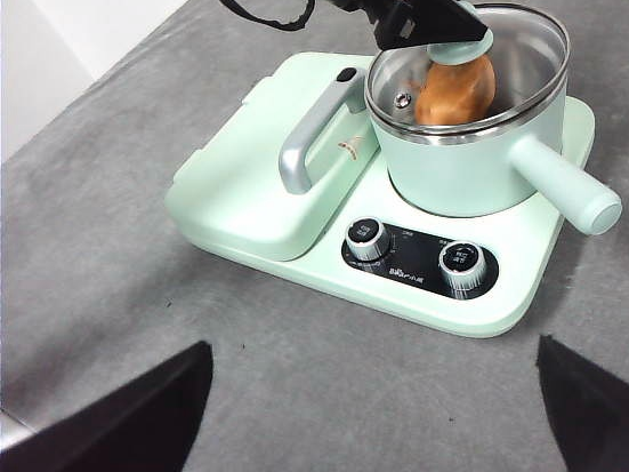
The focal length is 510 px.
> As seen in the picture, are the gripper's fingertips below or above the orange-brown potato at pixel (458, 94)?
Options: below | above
below
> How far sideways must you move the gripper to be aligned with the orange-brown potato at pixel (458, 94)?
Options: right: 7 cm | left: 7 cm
right: 7 cm
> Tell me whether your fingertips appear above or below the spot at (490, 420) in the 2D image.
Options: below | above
above
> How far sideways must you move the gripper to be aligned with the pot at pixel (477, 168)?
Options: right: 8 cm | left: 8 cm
right: 8 cm
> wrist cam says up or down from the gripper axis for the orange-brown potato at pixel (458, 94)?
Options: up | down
up
